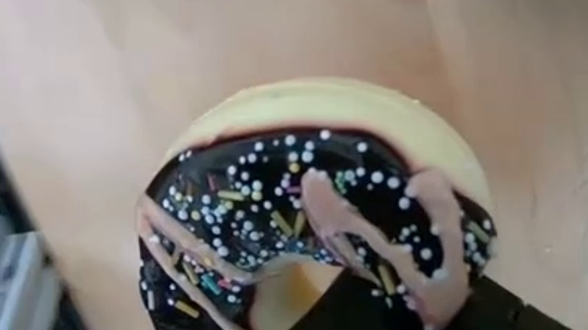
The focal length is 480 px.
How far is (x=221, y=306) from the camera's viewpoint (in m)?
0.094

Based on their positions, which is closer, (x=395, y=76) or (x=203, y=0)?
(x=395, y=76)

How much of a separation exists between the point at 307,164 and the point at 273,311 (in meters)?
0.034

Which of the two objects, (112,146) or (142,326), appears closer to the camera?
(112,146)

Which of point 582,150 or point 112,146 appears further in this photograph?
point 112,146

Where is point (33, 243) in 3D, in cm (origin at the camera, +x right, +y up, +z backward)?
(-11.0, -3.4, -22.0)

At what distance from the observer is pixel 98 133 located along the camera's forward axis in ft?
0.604

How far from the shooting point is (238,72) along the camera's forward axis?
14.8cm

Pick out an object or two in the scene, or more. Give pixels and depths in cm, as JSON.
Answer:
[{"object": "chocolate-sprinkled donut", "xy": [310, 207], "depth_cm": 8.0}]

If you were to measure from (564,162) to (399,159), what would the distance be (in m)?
0.062

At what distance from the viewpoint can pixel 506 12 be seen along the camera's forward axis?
0.354 ft

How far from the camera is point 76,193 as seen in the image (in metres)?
0.201

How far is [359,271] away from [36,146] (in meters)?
0.166

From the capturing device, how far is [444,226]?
0.243 feet

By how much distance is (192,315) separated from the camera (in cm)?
9.7

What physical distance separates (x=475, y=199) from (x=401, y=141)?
1.6 centimetres

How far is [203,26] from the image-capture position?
0.149 m

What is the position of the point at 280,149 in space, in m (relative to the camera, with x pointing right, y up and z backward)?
(-0.002, 0.002, -0.079)
